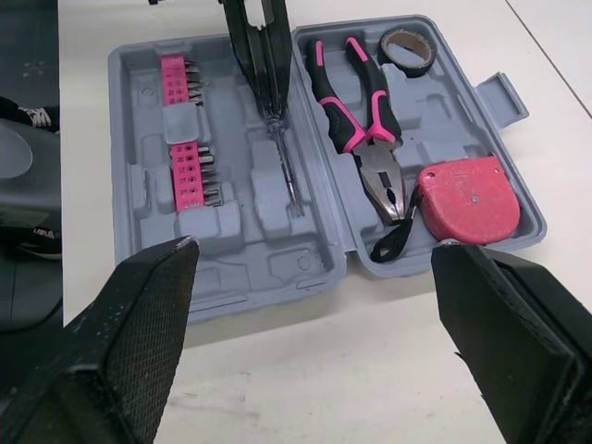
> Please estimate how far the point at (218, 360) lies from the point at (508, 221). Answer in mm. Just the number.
181
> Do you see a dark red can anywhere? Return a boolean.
false
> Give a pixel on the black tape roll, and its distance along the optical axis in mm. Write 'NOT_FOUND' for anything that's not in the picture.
(407, 48), 274 mm
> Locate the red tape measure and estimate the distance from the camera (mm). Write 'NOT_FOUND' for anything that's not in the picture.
(466, 200), 213 mm
